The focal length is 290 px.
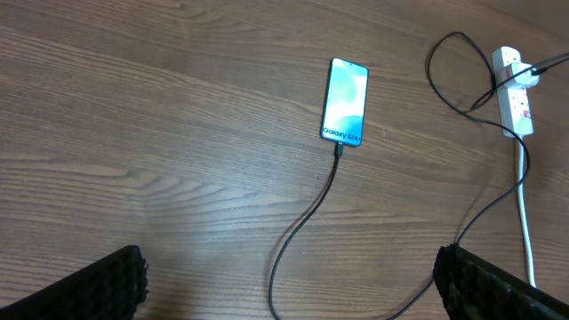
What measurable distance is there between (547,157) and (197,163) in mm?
758

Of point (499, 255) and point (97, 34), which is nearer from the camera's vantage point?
point (97, 34)

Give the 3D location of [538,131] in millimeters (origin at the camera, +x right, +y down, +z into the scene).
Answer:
(584, -68, 660)

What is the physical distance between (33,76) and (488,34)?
2.921 ft

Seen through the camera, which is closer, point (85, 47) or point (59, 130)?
point (59, 130)

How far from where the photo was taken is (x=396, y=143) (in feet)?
1.760

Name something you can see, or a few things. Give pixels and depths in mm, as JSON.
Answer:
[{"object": "socket", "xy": [516, 92], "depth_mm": 623}, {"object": "phone", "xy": [345, 101], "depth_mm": 511}]

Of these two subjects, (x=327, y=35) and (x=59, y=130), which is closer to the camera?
(x=59, y=130)

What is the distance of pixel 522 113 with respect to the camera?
0.617 m

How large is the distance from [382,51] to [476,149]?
0.280 meters

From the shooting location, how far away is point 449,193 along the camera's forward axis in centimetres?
54.9

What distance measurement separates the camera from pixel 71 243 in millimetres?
363

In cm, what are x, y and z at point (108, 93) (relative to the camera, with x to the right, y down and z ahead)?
(-25.2, -9.5, 40.9)

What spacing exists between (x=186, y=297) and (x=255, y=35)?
423mm

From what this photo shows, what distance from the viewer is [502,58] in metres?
0.634

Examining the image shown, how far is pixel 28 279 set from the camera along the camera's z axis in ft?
1.131

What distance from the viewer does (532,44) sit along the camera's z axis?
71.8cm

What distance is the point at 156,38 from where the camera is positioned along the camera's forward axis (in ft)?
1.456
